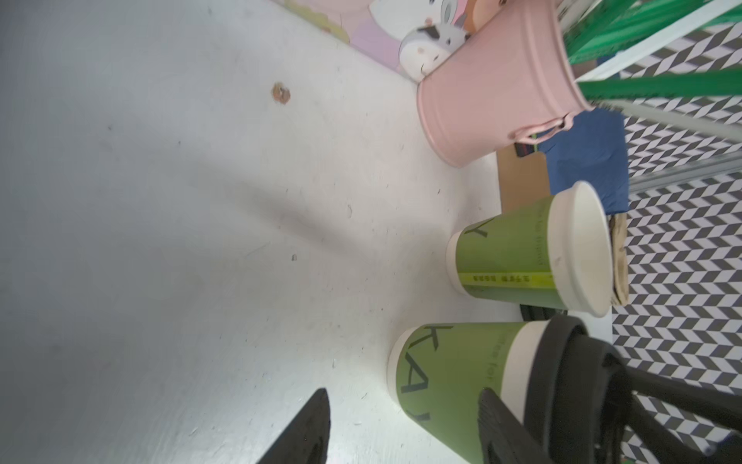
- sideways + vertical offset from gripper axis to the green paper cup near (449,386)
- right 1.2 inches; down 1.7 inches
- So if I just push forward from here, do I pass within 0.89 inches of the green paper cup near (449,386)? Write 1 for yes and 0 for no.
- 0
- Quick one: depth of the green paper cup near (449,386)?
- ~5.8 inches
